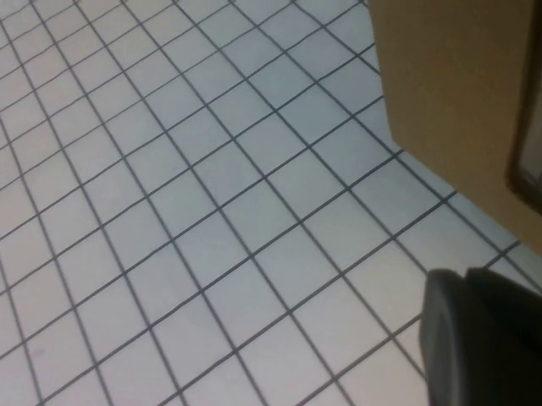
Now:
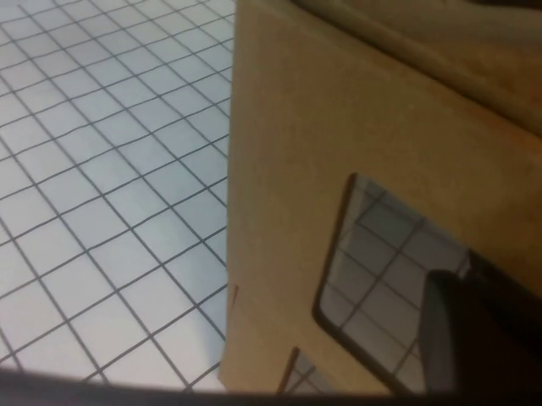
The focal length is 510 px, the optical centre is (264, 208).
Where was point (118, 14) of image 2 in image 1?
out of view
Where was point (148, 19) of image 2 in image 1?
out of view
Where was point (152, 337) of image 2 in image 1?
[395, 159]
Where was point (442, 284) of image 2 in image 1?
on the gripper
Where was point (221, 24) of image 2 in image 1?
out of view
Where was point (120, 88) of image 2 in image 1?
out of view
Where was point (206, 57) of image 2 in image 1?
out of view
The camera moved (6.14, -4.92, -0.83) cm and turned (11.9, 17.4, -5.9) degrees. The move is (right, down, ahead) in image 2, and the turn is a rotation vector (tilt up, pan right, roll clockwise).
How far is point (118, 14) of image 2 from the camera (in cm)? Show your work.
Same point in image 1: out of view, so can't triangulate
Depth ≈ 72.7 cm
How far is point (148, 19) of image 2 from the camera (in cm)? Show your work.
Same point in image 1: out of view, so can't triangulate
Depth ≈ 71.9 cm
